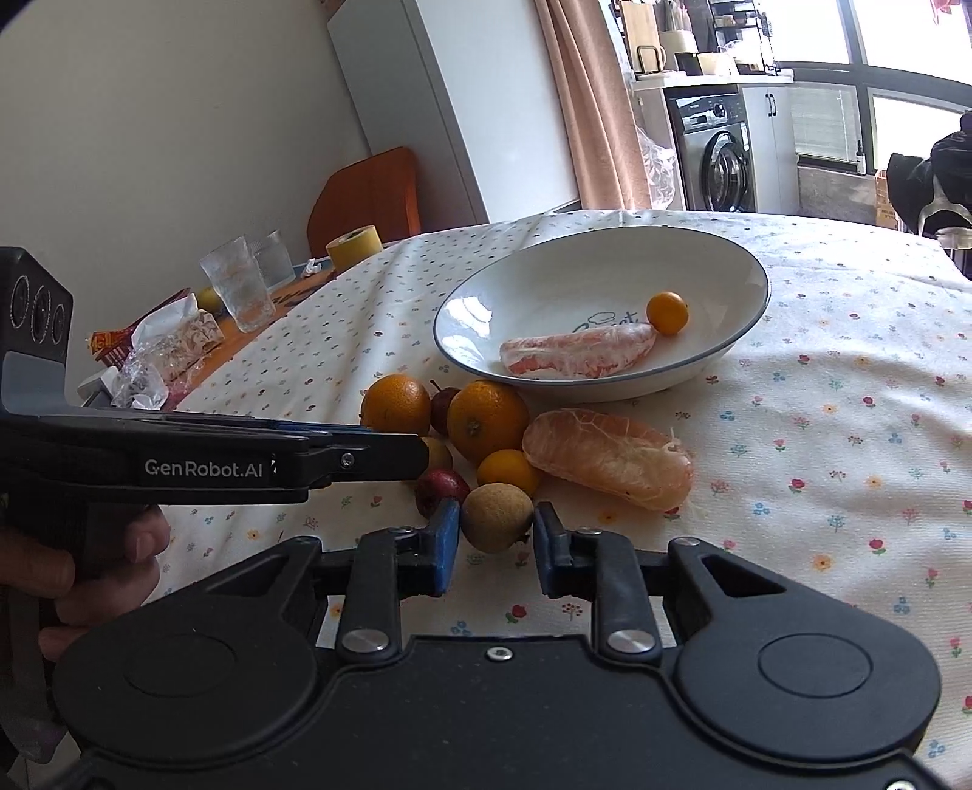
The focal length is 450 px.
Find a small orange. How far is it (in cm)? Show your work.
Position in the image: (666, 308)
Endpoints: (653, 296), (682, 328)
Apparent size = sqrt((682 - 653)^2 + (328 - 296)^2) = 43 px
True size: about 2.5 cm
Distance = focal length * true size / apparent size = 450 * 2.5 / 43 = 26.2 cm
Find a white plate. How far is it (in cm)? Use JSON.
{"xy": [595, 278], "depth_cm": 32.7}
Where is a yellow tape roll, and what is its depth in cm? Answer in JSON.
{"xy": [362, 242], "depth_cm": 60.3}
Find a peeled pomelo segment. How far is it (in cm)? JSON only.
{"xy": [609, 454], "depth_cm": 17.4}
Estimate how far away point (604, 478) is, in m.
0.168
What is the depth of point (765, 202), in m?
1.794
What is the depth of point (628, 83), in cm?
108.2
